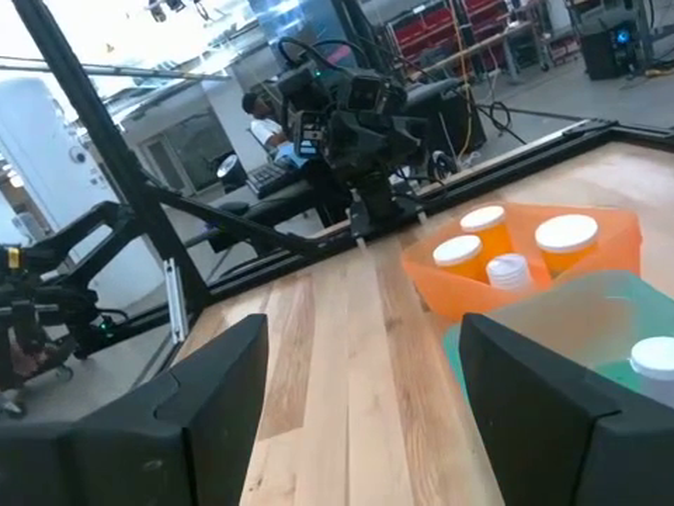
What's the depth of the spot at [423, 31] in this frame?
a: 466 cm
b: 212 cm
a
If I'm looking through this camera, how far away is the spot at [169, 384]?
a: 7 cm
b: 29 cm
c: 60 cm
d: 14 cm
a
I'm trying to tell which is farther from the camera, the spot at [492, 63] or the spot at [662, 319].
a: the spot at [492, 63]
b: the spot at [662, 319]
a
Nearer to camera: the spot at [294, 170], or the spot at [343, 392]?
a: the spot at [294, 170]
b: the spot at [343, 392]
b
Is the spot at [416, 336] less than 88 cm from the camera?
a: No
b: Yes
b
